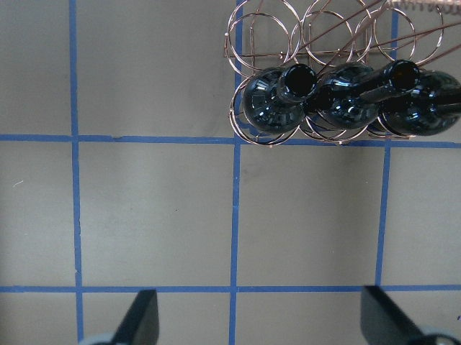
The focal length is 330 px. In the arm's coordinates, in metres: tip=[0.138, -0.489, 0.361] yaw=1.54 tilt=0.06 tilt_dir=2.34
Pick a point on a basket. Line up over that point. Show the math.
Basket: pixel (248, 54)
Going straight down, the gripper lands at: (231, 197)
Offset right in the picture ≈ 0.028 m
Offset up in the picture ≈ 0.216 m
Picture right, in the arm's axes = (cos(yaw), sin(yaw)) = (cos(1.54), sin(1.54)) = (0.031, 1.000)
Picture up, in the arm's axes = (-sin(yaw), cos(yaw)) = (-1.000, 0.031)
Move = offset right · picture right + offset up · picture up = 0.028 · (0.031, 1.000) + 0.216 · (-1.000, 0.031) = (-0.215, 0.035) m
Target = tip + move = (0.138, -0.489) + (-0.215, 0.035) = (-0.077, -0.454) m
Distance to move = √((-0.215)² + 0.035²) = 0.218 m
Already lined up (within 0.02 m)? 0.218 ≥ 0.02, so no
